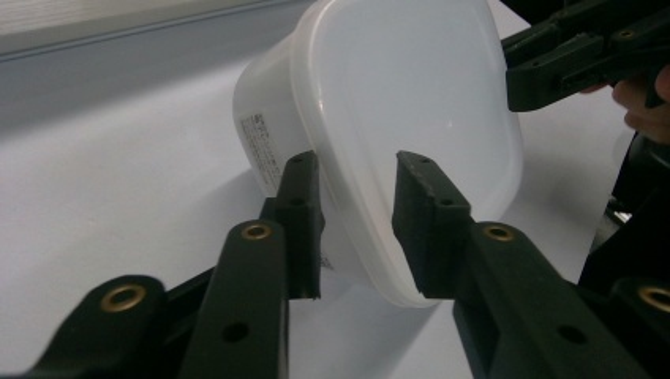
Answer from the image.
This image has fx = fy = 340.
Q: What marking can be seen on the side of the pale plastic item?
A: It has a small block of dark printed text on its side.
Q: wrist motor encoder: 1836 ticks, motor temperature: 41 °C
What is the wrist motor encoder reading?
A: 1836 ticks
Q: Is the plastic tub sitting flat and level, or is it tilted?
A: The tub is tilted over at an angle.
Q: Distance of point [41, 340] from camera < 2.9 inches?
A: nope
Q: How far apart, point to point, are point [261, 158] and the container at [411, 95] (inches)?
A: 2.7 inches
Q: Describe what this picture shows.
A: A whitish plastic tub is tilted above a pale surface, with black gripper jaws in the foreground and another black gripper at the upper right near a person's hand.
